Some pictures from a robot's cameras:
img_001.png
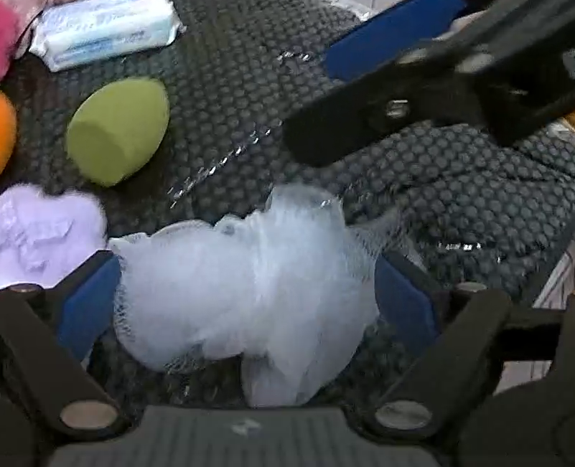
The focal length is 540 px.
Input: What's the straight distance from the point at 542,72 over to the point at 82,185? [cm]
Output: 20.8
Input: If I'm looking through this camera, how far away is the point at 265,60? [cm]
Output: 30.3
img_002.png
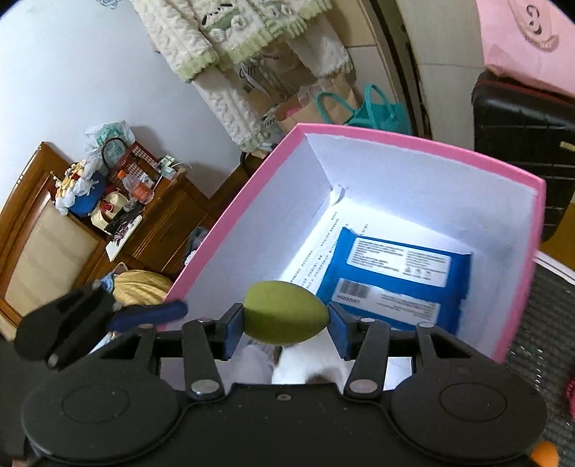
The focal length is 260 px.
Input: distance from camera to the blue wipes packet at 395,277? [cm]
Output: 21.4
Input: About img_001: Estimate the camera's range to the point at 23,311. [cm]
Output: 8.9
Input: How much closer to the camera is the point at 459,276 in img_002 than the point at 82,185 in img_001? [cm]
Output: 5.4
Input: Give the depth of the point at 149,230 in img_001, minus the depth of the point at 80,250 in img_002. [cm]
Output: -73.9
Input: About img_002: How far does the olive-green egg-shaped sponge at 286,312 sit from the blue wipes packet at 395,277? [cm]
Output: 12.3
